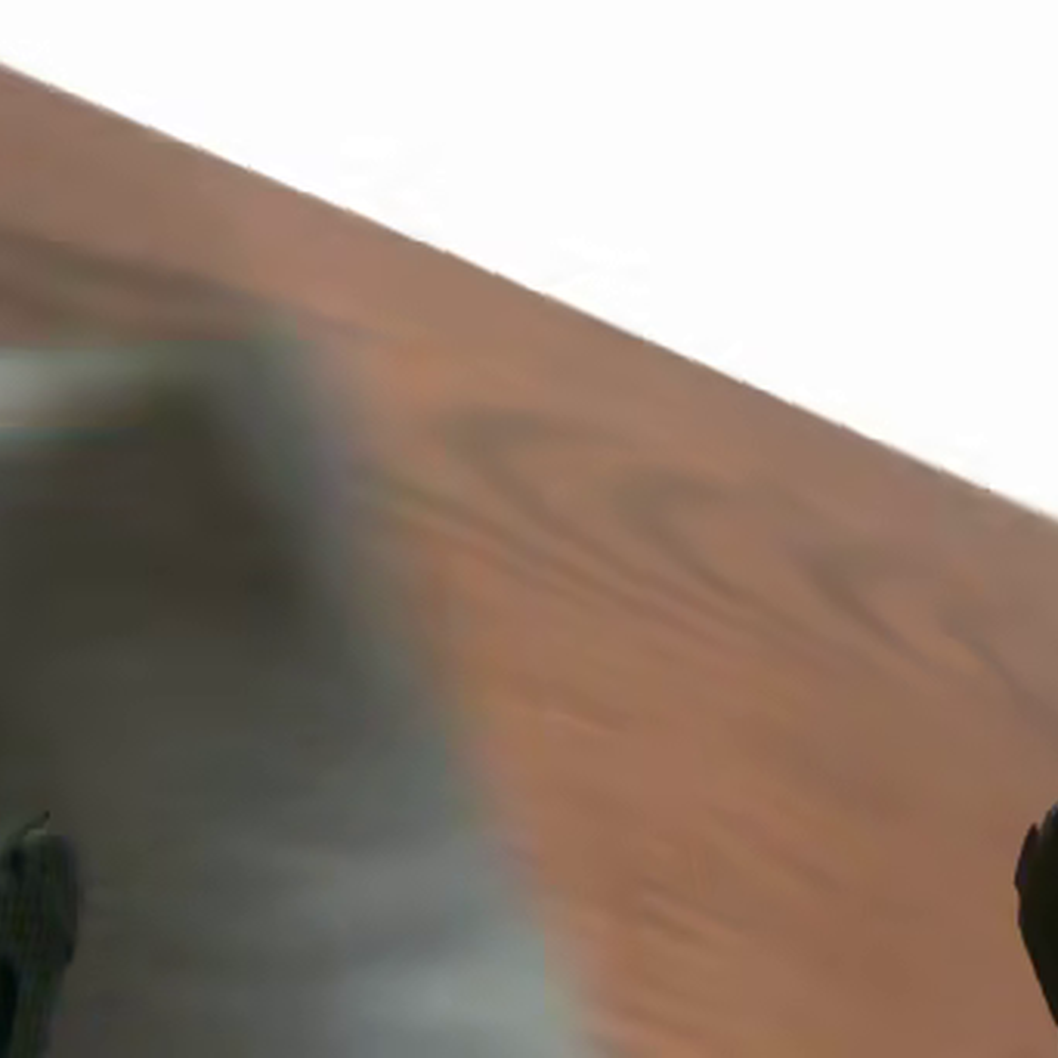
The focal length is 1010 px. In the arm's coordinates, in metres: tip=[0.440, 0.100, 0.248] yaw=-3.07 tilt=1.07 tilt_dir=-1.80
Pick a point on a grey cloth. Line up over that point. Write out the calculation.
Grey cloth: pixel (20, 657)
Spot straight below the gripper: (128, 1011)
Gap right in the image ≈ -0.053 m
Gap up in the image ≈ 0.099 m
Image right, in the arm's axes = (cos(yaw), sin(yaw)) = (cos(-3.07), sin(-3.07)) = (-0.997, -0.072)
Image up, in the arm's axes = (-sin(yaw), cos(yaw)) = (0.072, -0.997)
Move = gap right * image right + gap up * image up = -0.053 * (-0.997, -0.072) + 0.099 * (0.072, -0.997) = (0.060, -0.095) m
Goal = tip + move = (0.440, 0.100) + (0.060, -0.095) = (0.500, 0.005) m
Distance to move = sqrt(0.060^2 + (-0.095)^2) = 0.112 m
Lined up to begin with (within 0.02 m)? 0.112 >= 0.02, so no
